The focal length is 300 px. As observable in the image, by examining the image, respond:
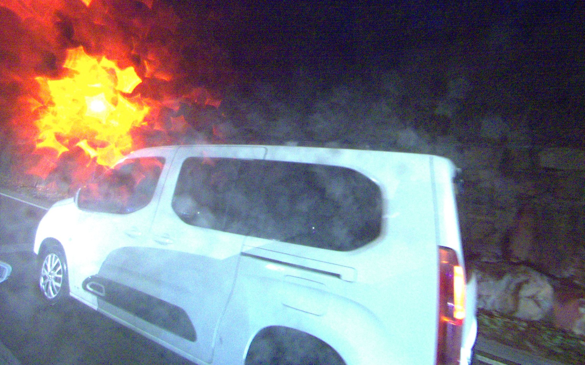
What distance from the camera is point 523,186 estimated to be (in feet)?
14.3

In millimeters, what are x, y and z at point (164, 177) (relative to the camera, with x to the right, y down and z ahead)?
(-1042, -103, 2432)

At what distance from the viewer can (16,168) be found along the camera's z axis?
13.2 m

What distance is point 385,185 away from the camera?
5.29 ft

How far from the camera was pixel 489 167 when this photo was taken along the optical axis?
4.70 meters

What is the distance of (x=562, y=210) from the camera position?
4.11 metres

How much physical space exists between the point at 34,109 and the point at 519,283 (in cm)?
2856

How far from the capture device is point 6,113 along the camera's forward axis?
23148mm

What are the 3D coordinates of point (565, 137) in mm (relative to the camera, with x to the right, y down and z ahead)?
(6160, -1155, 6826)

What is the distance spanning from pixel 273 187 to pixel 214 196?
51 cm

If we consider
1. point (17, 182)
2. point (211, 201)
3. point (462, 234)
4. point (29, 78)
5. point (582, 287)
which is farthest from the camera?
point (29, 78)

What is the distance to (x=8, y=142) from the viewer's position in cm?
1415

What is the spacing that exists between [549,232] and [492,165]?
3.80 feet

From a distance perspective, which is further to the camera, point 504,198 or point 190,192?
point 504,198

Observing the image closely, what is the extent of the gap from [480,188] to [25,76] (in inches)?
970

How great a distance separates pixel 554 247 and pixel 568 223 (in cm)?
36

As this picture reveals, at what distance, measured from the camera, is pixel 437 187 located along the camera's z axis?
5.02ft

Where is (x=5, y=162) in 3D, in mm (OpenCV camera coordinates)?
(-13256, -1264, 13804)

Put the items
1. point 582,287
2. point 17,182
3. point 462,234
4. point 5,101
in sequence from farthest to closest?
point 5,101 > point 17,182 > point 582,287 > point 462,234

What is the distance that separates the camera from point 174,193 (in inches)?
93.4

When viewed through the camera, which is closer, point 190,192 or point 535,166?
point 190,192

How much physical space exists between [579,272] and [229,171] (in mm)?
4638

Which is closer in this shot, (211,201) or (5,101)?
(211,201)
